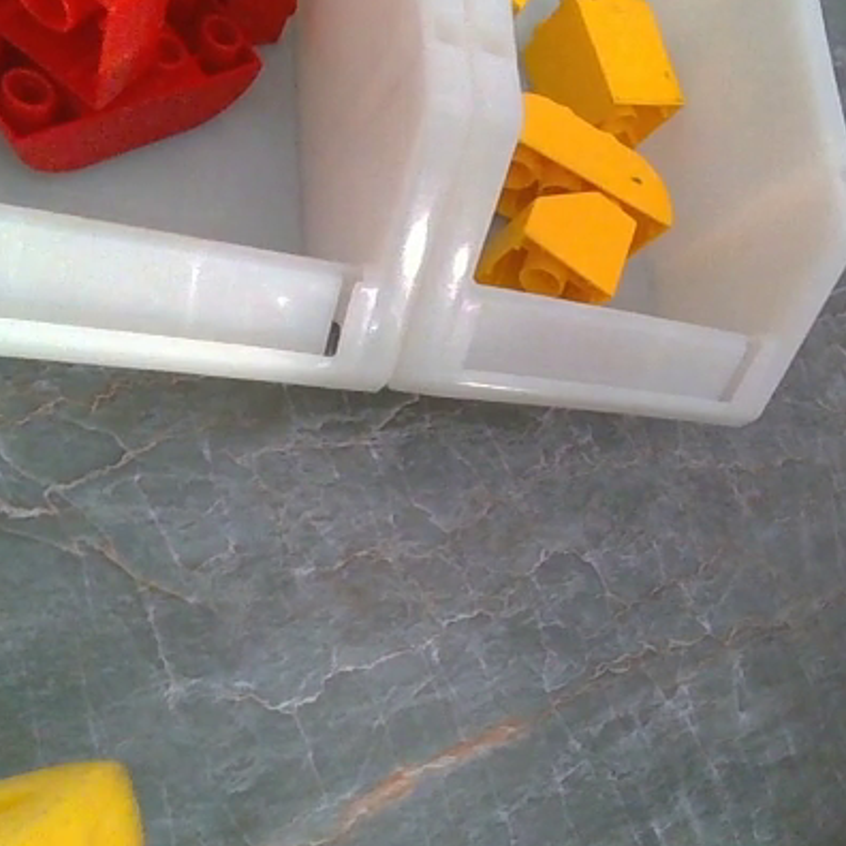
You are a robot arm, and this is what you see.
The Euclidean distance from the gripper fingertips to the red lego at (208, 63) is 7.5 inches.
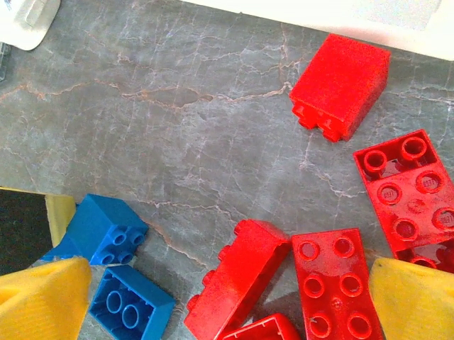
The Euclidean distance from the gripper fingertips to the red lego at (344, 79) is 4.0 inches.
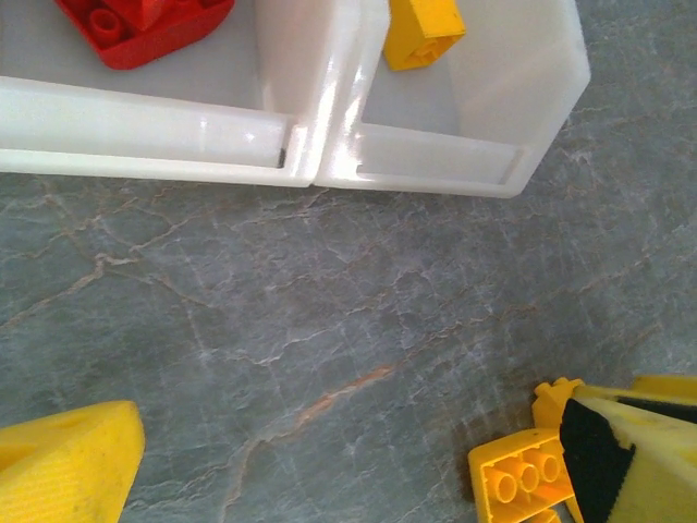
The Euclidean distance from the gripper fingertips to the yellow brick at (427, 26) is 7.9 inches.
